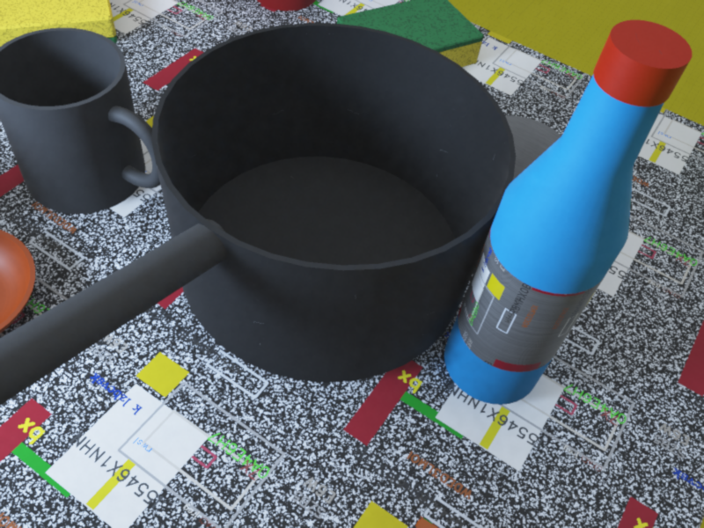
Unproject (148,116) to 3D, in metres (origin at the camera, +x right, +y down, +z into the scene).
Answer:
(-0.160, -0.116, 0.542)

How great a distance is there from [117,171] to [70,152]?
3.7 centimetres

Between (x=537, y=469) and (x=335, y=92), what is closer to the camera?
(x=537, y=469)

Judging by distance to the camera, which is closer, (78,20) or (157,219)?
(157,219)

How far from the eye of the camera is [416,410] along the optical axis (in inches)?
16.05

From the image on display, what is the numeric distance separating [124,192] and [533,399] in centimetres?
30.6

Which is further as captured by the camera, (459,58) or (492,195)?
(459,58)

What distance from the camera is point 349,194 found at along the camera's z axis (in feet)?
1.658

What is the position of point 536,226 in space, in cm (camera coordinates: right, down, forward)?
(8.2, -1.7, 30.6)

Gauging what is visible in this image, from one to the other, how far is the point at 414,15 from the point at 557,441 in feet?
1.280

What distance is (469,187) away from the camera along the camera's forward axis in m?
0.454

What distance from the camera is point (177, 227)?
0.365 meters

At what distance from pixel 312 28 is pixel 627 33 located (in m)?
0.235

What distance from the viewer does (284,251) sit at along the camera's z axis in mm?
467

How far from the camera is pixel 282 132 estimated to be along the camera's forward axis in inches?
19.70

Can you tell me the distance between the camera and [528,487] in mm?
385

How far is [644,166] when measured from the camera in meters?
0.561
